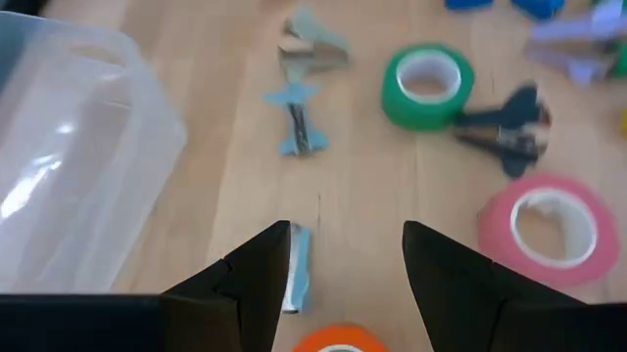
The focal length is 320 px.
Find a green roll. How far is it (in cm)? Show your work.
Position in the image: (429, 60)
Edges: (413, 128), (440, 44)
Size in the image = √((440 − 413)² + (128 − 44)²) = 88 px
Real size ≈ 6.5 cm
Distance = focal length × real size ÷ size in the image = 320 × 6.5 ÷ 88 = 23.6 cm
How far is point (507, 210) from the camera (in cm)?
17.8
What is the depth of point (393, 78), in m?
0.221
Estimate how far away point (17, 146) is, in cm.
26.9
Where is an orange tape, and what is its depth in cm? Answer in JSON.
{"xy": [338, 335], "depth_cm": 16.2}
